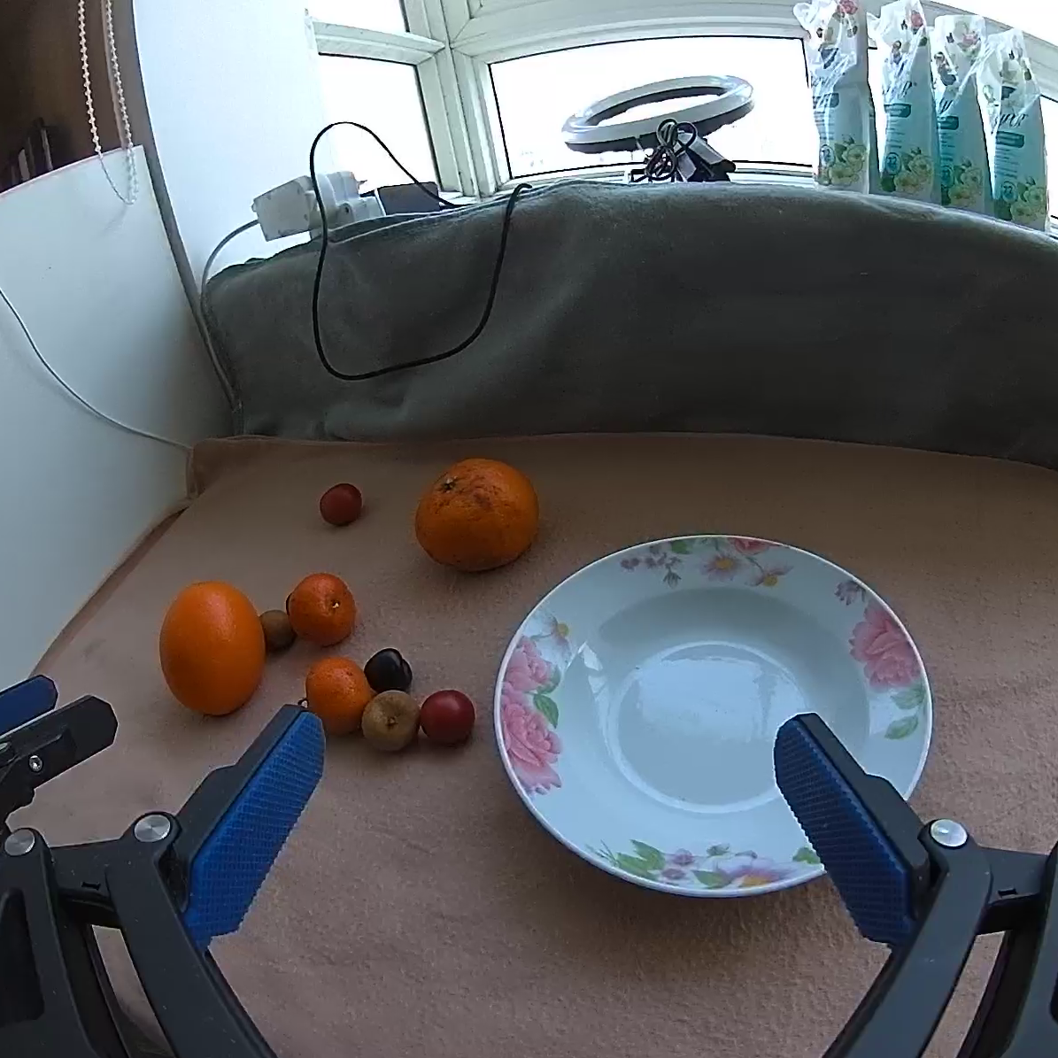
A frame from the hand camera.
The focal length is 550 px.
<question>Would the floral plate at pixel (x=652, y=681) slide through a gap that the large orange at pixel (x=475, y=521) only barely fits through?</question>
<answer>no</answer>
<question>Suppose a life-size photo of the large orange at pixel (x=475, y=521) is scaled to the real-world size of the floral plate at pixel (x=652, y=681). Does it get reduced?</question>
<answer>no</answer>
